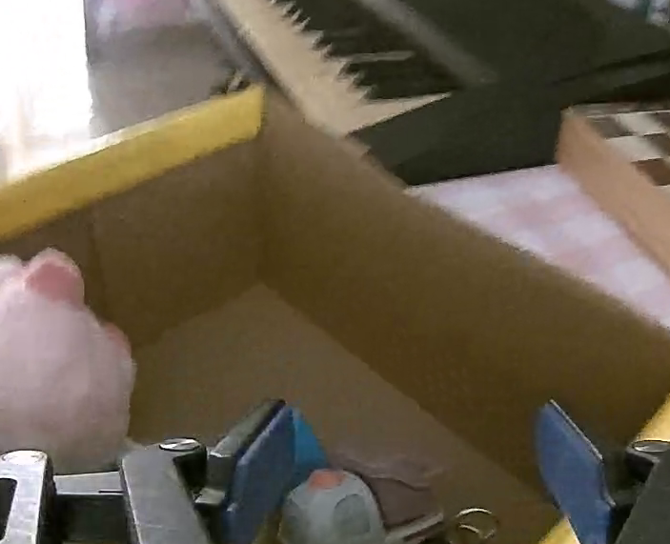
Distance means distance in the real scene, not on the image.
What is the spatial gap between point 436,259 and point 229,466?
0.606ft

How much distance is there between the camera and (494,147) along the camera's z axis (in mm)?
501

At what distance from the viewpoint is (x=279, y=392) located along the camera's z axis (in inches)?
13.49

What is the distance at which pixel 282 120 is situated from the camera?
324mm

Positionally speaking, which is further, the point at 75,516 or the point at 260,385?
the point at 260,385

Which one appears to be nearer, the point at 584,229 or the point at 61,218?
the point at 61,218

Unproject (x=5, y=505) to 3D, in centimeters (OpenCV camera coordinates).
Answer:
(-4.3, 3.0, 8.1)

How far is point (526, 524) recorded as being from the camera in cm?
28.1

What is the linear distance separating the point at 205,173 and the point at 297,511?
0.545 ft

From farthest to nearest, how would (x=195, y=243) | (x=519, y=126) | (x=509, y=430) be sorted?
(x=519, y=126) → (x=195, y=243) → (x=509, y=430)

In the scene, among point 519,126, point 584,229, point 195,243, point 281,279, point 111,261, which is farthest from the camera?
point 519,126

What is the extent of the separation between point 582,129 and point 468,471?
0.931 ft

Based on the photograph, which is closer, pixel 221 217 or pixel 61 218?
pixel 61 218

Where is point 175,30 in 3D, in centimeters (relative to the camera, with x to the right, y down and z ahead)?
(-59.9, -87.8, 247.3)

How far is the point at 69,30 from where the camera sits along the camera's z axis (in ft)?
8.189

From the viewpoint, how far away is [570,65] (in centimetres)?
55.3

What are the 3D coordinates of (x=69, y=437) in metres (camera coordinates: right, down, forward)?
(-0.085, 0.052, 0.211)

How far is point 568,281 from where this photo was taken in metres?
0.233

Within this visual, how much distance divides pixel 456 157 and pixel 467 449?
0.245m

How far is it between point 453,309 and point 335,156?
0.082m

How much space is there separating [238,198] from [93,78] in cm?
220.0

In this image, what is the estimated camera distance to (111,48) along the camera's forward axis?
7.973 feet

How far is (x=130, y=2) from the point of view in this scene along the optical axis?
2328 millimetres
